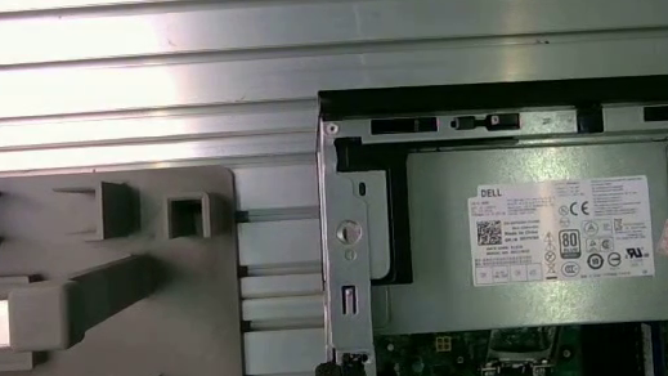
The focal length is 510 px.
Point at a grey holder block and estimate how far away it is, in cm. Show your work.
Position in the image: (112, 200)
Edges: (94, 184), (101, 240)
Size in the image = sqrt((101 - 94)^2 + (240 - 184)^2) = 56 px
Actual size: about 3.7 cm
Distance from the camera = focal length * actual size / size in the image = 510 * 3.7 / 56 = 33.7 cm
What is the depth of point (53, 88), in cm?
37.9
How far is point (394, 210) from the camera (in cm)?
20.4
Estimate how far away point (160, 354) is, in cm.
36.6
